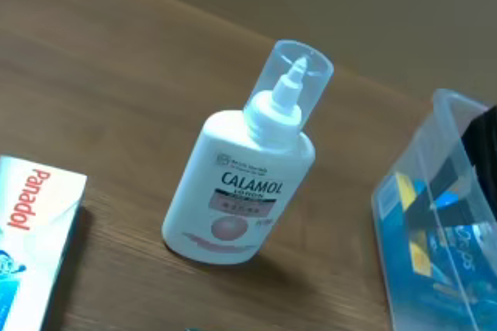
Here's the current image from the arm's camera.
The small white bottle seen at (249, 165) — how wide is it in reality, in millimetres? 60 mm.
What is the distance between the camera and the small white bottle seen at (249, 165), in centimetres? 25.4 cm.
